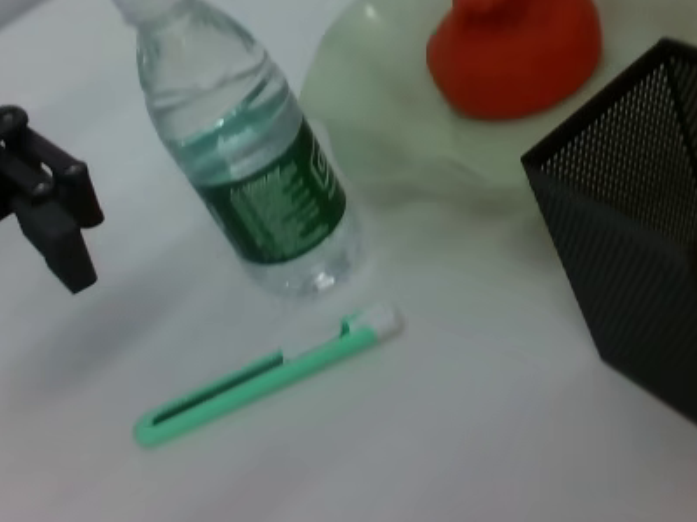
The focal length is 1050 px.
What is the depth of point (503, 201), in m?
0.498
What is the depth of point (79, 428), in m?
0.491
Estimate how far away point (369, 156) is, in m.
0.501
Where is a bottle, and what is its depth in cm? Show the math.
Position in the image: (222, 105)
Edges: (174, 157), (285, 84)
Size in pixels = sqrt((285 - 174)^2 + (157 - 84)^2) = 133 px
Actual size ≈ 5.7 cm
Distance = focal length * actual size / size in pixels = 1050 * 5.7 / 133 = 45.0 cm
